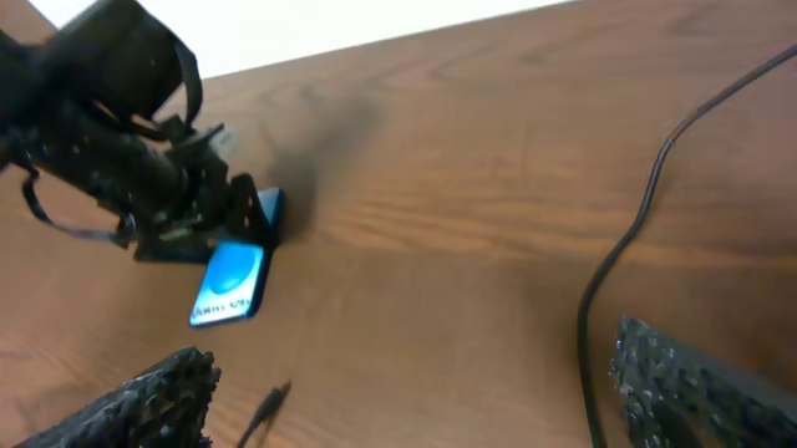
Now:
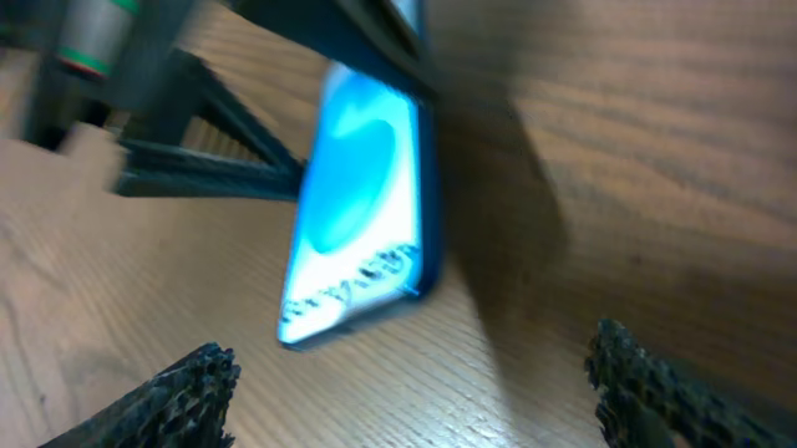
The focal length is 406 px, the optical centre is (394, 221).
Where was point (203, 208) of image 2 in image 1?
[153, 284]
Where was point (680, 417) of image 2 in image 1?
on the gripper
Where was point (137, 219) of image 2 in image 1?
[102, 300]
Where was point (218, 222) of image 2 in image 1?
[163, 289]
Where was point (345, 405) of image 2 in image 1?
[229, 356]
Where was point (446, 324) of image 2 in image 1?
[280, 306]
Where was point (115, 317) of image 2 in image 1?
[76, 362]
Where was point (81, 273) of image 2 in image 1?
[47, 343]
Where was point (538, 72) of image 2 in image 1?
[328, 201]
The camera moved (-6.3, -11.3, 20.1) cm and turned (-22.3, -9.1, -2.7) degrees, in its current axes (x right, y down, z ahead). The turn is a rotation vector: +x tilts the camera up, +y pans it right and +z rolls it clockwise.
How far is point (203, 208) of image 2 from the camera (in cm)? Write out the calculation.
Match in image 1: (153, 284)
Lens distortion: small
With the camera's turn undone = (153, 284) rotated by (22.3, 9.1, 2.7) degrees = (231, 115)
Disparity in y = 115 - 208 = -93 px
Pixels from centre = 115 - 221 = -106 px
Depth = (focal length · move down - pixels from centre · move ahead) / disparity = (406 · (-11.3) - (-106) · 20.1) / (-93) = (-4587.8 - (-2130.6)) / (-93) = -2457.2 / (-93) = 26.4 cm
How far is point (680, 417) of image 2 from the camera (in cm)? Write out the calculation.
Match in image 1: it moves with the camera, so can't triangulate
Depth ≈ 6.1 cm
